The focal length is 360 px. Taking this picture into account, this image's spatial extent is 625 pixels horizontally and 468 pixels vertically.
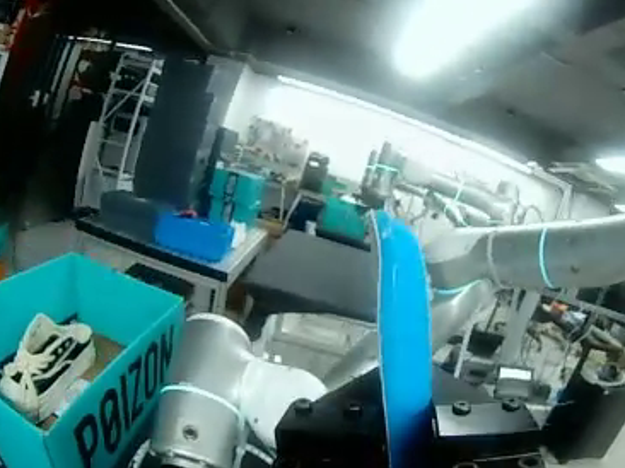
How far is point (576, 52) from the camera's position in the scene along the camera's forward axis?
165.5 centimetres

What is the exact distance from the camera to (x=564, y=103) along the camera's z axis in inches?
94.92

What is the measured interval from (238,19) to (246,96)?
1022 millimetres

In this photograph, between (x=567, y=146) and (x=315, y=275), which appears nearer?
(x=315, y=275)

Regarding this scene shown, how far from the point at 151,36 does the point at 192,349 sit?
4218 mm

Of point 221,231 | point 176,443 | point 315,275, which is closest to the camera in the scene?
point 176,443

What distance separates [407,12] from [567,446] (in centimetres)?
302.3

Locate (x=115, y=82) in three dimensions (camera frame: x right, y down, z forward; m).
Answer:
(-2.417, -1.689, 3.494)

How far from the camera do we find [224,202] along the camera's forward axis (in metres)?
1.74

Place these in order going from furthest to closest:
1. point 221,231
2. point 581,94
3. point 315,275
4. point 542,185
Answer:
1. point 542,185
2. point 581,94
3. point 315,275
4. point 221,231

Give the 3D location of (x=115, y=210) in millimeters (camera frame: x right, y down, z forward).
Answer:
(-807, -89, 1294)

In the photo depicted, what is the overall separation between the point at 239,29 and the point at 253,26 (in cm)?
22.0

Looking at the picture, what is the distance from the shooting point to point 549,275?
41.1 centimetres

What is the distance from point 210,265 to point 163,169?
56.7 cm

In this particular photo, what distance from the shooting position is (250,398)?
1.221ft

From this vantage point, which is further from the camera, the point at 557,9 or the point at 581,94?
the point at 581,94

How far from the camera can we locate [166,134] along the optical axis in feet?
4.83

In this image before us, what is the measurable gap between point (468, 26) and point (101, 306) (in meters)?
2.15

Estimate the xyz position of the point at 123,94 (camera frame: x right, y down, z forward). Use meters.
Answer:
(-2.281, -1.544, 3.546)

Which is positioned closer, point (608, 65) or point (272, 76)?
point (608, 65)

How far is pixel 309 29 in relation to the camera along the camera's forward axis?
3049mm

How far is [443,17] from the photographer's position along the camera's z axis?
5.680 ft

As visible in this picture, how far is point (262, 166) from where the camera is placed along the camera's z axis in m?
4.15
